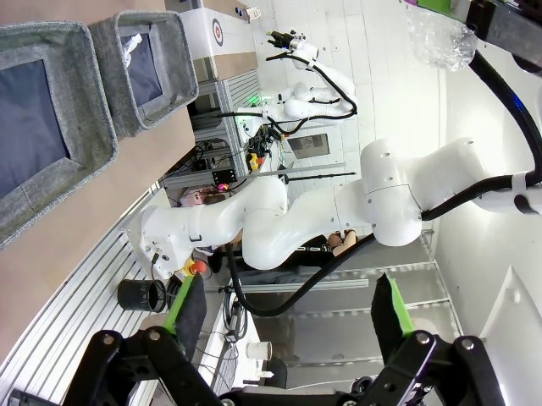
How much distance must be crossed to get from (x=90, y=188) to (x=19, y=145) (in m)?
0.158

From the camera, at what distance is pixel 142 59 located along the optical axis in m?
0.587

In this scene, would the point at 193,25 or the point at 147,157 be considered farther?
the point at 193,25

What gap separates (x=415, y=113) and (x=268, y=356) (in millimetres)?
2913

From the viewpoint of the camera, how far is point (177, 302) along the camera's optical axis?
116 mm

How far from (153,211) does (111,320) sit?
322 millimetres

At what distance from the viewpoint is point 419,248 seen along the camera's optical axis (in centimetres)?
370.8

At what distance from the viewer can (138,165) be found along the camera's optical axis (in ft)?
1.925

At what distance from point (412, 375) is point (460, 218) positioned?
339.9 cm

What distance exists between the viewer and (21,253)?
0.300 m

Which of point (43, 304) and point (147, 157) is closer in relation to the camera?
point (43, 304)

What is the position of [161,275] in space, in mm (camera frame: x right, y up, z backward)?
(-327, -200, -838)

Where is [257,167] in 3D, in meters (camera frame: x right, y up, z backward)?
(-0.102, 0.251, -1.938)

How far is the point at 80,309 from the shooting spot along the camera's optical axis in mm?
534

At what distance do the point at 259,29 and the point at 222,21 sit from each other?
1.385 metres

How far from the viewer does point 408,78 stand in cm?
284.2

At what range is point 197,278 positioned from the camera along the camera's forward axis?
134mm

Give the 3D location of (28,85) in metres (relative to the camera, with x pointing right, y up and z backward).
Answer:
(-0.340, 0.167, -0.302)

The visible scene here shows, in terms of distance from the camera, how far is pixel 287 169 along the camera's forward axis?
2682mm

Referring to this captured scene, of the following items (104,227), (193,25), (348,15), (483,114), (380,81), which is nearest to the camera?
(104,227)

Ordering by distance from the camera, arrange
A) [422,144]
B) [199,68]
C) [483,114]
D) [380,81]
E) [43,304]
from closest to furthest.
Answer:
1. [43,304]
2. [199,68]
3. [483,114]
4. [380,81]
5. [422,144]

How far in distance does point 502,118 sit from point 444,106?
3.825 feet

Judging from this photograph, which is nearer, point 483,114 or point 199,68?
point 199,68
